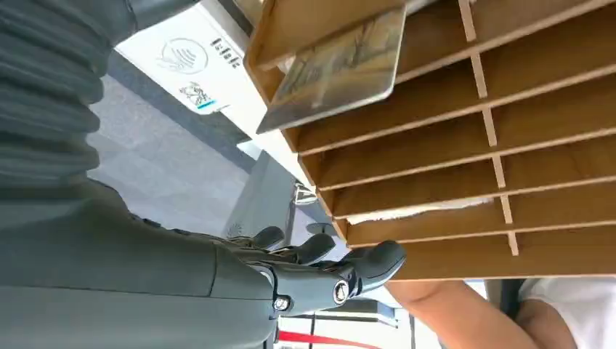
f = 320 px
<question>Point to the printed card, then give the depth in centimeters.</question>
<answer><341, 65>, 12.7 centimeters</answer>
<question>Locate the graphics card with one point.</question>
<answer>This photo doesn't show any graphics card.</answer>
